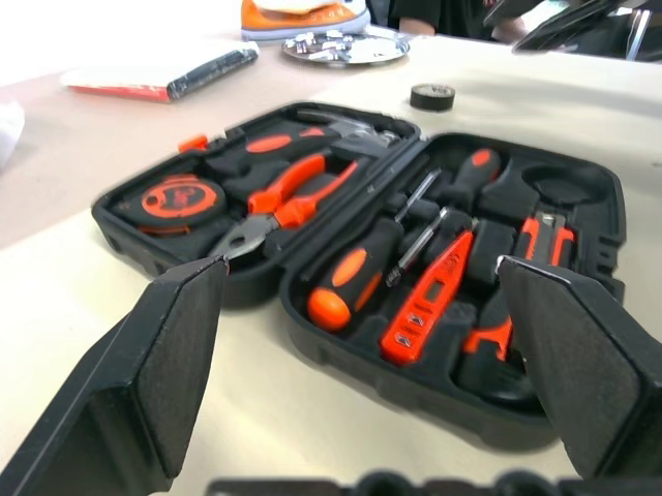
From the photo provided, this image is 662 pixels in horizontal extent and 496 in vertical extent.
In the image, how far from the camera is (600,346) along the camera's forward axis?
6.7cm

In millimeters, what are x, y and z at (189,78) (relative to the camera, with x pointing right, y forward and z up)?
(-178, 509, 215)

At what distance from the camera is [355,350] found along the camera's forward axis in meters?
0.169

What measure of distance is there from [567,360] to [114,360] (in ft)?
0.256

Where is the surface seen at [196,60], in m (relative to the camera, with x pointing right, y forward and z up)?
(-0.183, 0.549, 0.256)

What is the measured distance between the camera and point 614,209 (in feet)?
0.834

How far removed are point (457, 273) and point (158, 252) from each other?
0.163 m

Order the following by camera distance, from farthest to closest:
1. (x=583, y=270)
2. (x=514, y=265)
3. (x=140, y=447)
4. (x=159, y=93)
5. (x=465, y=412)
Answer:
1. (x=159, y=93)
2. (x=583, y=270)
3. (x=465, y=412)
4. (x=514, y=265)
5. (x=140, y=447)

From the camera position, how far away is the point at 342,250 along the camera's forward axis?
23.1cm

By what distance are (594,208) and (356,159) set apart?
168 mm

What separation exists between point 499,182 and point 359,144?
115 mm

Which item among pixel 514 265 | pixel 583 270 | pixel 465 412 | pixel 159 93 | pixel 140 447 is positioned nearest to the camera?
pixel 140 447

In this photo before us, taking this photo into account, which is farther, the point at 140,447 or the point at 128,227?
the point at 128,227

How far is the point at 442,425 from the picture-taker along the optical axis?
175 millimetres

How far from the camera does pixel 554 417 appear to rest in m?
0.079

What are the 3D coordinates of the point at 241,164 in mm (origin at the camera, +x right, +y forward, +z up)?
(-67, 306, 63)

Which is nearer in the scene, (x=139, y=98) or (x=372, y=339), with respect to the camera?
(x=372, y=339)

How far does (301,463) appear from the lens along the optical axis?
0.162 meters

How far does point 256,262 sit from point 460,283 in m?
0.115

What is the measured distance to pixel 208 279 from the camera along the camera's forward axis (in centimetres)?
9.0

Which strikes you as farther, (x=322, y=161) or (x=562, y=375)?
(x=322, y=161)

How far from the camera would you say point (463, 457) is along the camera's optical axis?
164 millimetres
